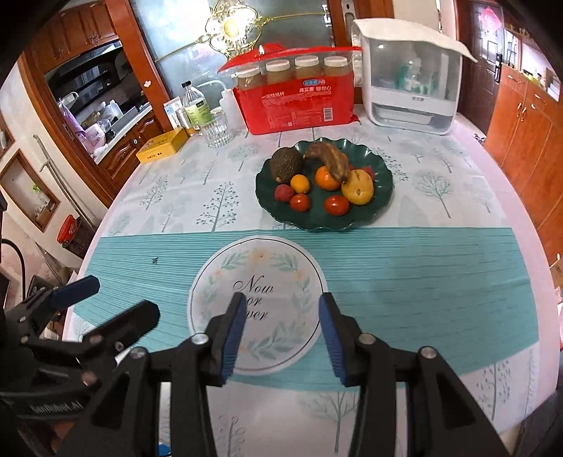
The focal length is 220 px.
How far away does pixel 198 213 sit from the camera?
0.40 m

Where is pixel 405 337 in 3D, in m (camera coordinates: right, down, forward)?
(0.151, 0.118, 0.214)

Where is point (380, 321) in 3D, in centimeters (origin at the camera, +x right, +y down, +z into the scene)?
(12.2, 9.9, 23.3)

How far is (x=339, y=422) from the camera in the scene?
175 mm

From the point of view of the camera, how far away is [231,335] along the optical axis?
3.28 inches

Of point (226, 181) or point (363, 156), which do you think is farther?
point (226, 181)

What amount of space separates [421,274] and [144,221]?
559 millimetres

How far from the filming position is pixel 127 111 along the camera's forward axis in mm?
1167

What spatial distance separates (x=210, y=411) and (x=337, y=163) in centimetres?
38.3

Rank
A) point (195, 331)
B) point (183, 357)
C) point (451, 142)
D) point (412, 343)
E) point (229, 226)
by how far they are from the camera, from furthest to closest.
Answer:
point (451, 142) → point (229, 226) → point (195, 331) → point (412, 343) → point (183, 357)

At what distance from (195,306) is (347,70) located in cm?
56.7

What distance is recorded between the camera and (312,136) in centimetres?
48.0

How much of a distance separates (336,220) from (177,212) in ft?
1.06

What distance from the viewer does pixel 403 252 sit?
0.28m

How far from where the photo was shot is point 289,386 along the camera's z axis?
21.2 cm

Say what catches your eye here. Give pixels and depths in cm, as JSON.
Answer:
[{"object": "small yellow citrus", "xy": [300, 184], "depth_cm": 34.4}, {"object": "plate", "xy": [382, 176], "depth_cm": 33.4}, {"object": "smooth yellow mango", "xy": [358, 187], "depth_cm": 29.8}, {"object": "bumpy red lychee", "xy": [284, 193], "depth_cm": 34.2}, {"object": "long browned banana", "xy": [331, 160], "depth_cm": 29.9}]

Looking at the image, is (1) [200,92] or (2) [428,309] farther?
(1) [200,92]

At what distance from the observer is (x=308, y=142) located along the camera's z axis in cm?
42.2
